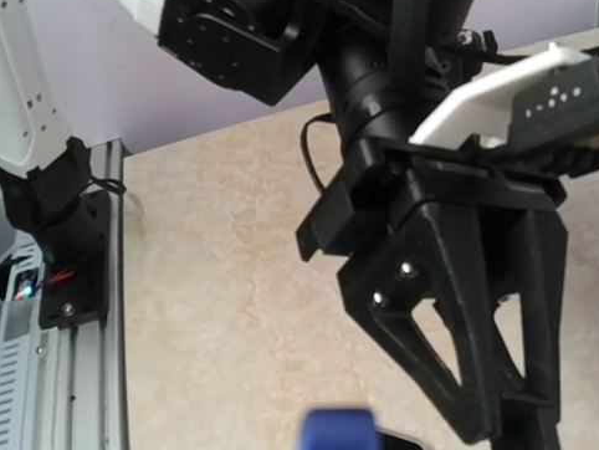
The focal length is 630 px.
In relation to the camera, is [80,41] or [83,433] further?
[80,41]

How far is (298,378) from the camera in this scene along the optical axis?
498 millimetres

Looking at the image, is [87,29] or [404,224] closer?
[404,224]

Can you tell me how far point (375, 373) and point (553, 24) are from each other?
64.7 cm

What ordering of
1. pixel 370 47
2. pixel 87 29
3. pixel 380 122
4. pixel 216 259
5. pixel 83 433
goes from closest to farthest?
pixel 380 122
pixel 370 47
pixel 83 433
pixel 216 259
pixel 87 29

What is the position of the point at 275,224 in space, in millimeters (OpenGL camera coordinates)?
(-25, 1, -643)

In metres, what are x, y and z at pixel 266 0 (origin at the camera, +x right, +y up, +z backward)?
(-0.016, 0.104, -0.285)

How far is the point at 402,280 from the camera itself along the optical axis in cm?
22.8

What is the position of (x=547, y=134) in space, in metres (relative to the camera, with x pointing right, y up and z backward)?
(0.077, 0.028, -0.187)

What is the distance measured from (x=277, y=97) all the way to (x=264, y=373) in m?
0.274

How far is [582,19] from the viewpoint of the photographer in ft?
2.872

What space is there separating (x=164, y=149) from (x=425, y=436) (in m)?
0.504

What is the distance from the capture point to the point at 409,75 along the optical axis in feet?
0.807

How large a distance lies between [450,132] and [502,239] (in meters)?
0.048

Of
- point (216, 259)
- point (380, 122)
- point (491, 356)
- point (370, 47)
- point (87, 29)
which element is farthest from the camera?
point (87, 29)

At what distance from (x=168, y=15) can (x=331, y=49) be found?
8.3 centimetres

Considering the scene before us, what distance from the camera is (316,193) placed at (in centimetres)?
66.6

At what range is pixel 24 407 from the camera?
0.524 metres

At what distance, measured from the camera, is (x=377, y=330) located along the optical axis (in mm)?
237

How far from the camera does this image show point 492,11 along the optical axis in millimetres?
838

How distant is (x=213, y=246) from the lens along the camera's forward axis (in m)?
0.636

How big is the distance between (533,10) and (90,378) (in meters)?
0.753
